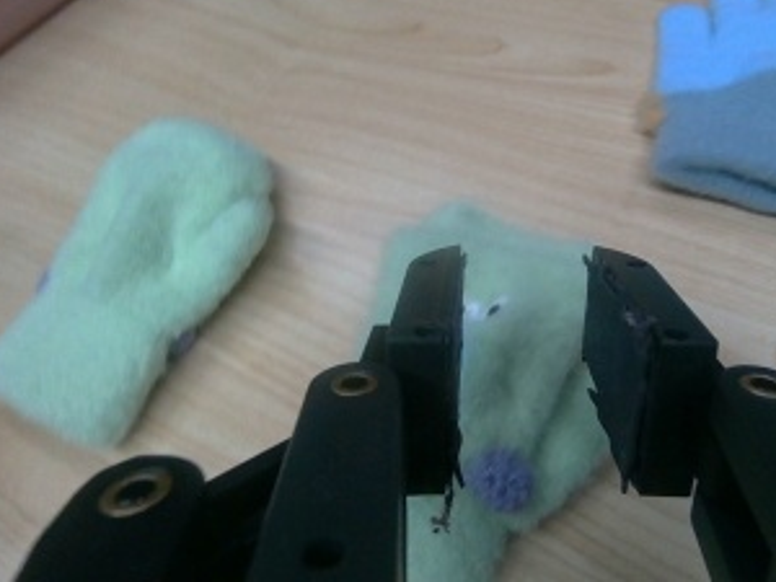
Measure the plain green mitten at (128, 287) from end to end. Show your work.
Actual span: about 10.6 cm
Opposite edges: (38, 423), (229, 137)
Span in pixels = sqrt((229 - 38)^2 + (423 - 137)^2) = 344 px
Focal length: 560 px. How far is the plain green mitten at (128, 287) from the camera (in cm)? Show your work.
Depth = focal length * actual span / span in pixels = 560 * 10.6 / 344 = 17.3 cm
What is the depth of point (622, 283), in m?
0.085
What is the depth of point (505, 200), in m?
0.203
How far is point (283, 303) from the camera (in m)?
0.191
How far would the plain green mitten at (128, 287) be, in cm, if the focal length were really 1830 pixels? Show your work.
Depth = focal length * actual span / span in pixels = 1830 * 10.6 / 344 = 56.4 cm
